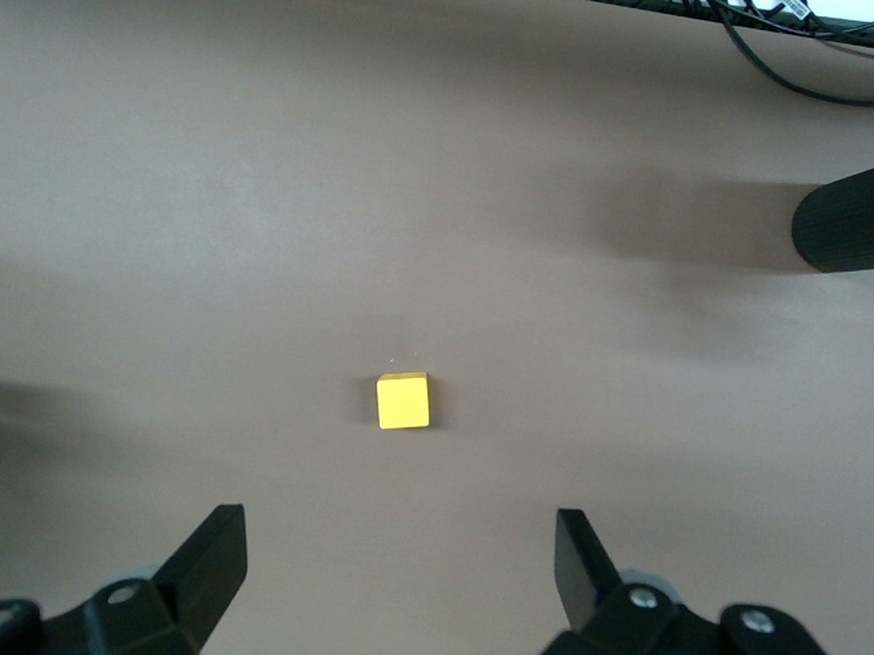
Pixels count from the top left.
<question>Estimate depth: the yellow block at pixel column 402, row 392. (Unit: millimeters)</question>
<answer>526 millimeters.</answer>
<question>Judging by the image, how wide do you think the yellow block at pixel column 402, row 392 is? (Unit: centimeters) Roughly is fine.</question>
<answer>5 centimeters.</answer>
